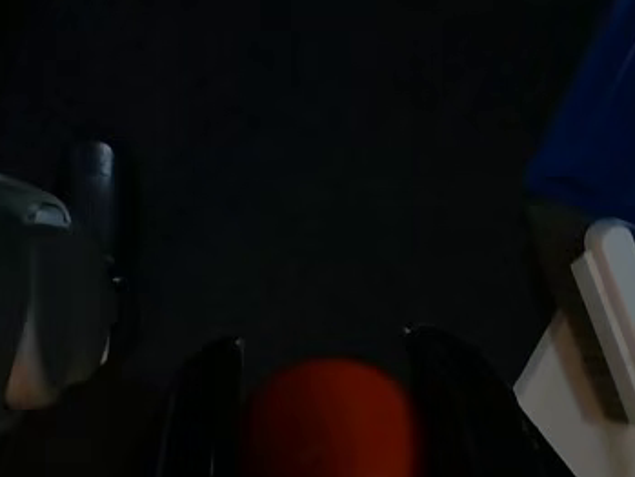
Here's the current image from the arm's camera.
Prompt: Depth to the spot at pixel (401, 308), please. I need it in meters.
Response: around 0.62m

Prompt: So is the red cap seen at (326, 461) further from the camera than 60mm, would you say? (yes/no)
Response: yes

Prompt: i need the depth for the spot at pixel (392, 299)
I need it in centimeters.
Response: around 62cm

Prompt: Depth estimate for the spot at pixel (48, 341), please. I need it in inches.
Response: around 10in

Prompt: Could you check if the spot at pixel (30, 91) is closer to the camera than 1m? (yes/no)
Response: yes

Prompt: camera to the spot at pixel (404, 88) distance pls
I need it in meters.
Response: around 0.61m

